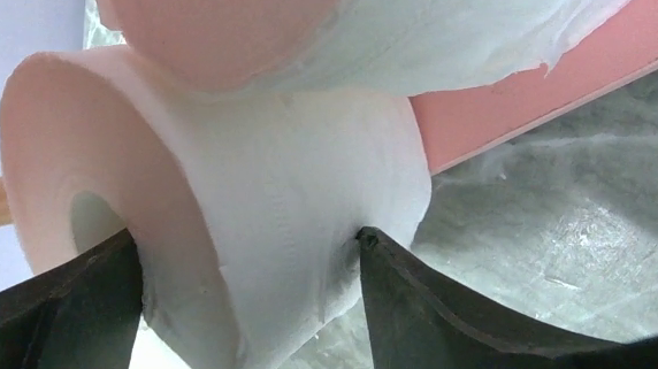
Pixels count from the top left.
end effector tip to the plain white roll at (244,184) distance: 4.2 centimeters
